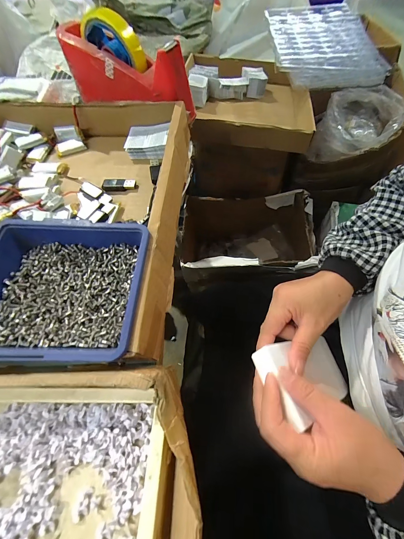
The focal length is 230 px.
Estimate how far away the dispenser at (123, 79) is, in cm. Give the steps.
Edge pixels: (57, 28), (193, 120)
Physical size ~ 24.6 cm
Size in the image = sqrt((193 - 57)**2 + (120 - 28)**2) = 164 px
Depth = focal length * physical size / size in the image = 230 * 24.6 / 164 = 34.5 cm
